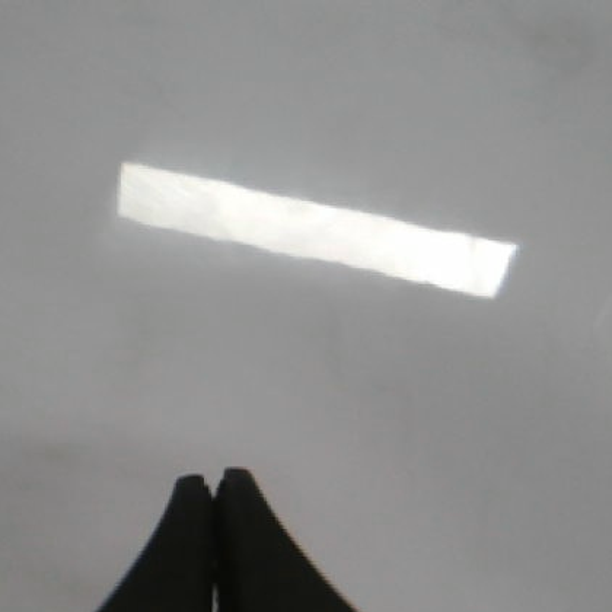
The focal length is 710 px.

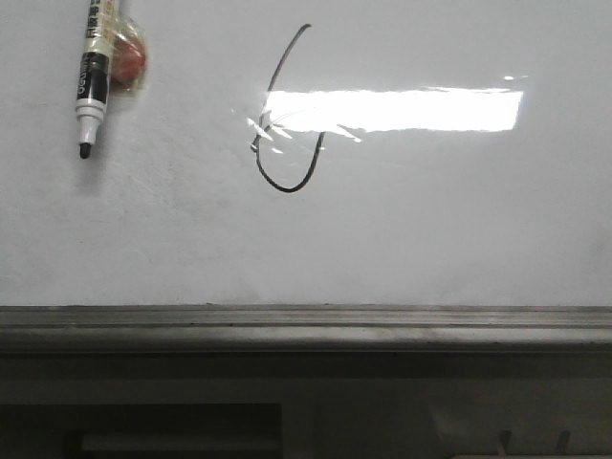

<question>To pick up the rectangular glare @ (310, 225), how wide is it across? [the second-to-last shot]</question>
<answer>1.8 centimetres.</answer>
